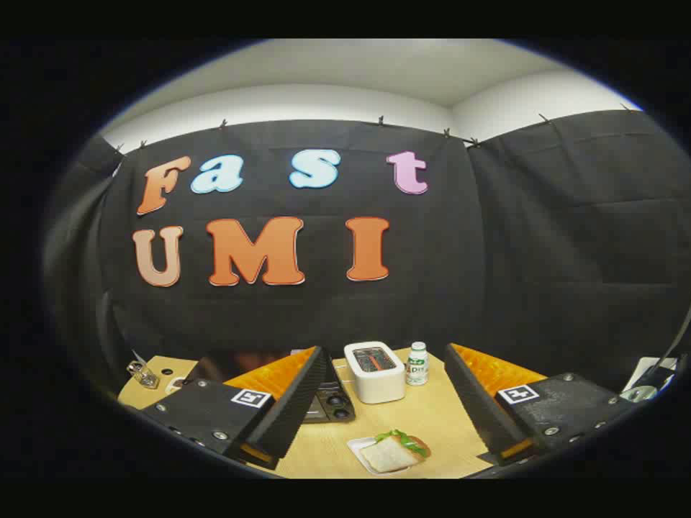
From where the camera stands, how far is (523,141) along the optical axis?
93.1 centimetres

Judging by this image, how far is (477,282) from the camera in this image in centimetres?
116.7

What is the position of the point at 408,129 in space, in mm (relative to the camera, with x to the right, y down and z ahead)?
(341, -910, 1156)

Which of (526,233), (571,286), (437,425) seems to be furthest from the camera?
(526,233)

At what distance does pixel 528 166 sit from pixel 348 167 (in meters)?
1.069

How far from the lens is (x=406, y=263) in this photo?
106.3cm

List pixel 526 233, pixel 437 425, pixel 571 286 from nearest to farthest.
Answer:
pixel 437 425 → pixel 571 286 → pixel 526 233

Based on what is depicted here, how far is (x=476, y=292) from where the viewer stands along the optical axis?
116.3 centimetres

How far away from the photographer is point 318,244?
98.5cm

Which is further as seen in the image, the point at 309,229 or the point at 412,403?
the point at 309,229

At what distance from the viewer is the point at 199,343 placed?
0.841 metres

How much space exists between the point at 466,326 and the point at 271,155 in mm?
1466

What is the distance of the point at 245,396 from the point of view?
7.5cm

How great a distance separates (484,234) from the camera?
127.2 cm

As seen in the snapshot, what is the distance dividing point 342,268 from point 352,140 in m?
0.761

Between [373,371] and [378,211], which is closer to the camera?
[373,371]

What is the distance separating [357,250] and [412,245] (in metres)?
0.276

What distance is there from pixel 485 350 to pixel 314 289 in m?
1.189

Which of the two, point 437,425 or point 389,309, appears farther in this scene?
point 389,309

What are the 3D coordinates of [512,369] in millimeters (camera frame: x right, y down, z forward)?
(86, 69, 85)

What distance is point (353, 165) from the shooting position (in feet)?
3.447

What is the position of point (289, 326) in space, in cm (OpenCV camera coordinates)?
(-24.7, 32.4, 93.5)

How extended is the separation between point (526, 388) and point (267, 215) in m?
1.025
